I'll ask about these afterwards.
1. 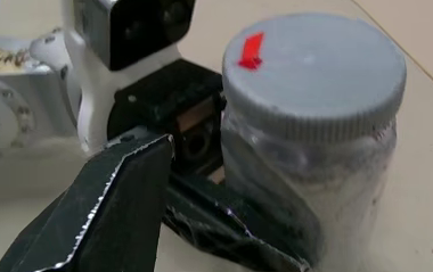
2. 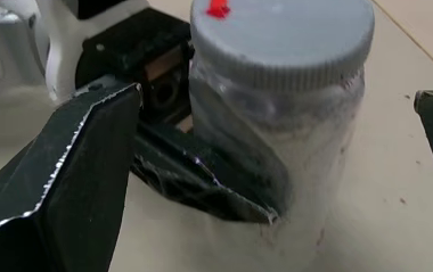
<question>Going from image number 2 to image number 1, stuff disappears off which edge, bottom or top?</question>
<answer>bottom</answer>
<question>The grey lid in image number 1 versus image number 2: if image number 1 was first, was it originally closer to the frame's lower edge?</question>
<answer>yes</answer>
